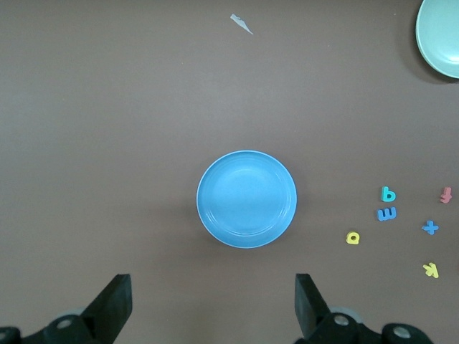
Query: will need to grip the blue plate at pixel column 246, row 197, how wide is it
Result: 0.197 meters or so.
